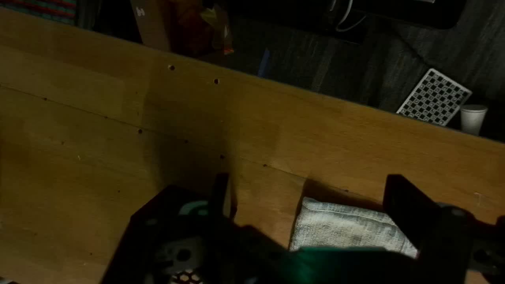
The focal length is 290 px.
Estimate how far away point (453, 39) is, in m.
1.13
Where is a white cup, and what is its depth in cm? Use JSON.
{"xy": [473, 118], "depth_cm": 112.1}
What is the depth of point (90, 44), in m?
0.51
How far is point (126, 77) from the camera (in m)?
0.51
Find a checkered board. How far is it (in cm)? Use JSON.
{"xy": [434, 98], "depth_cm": 118.5}
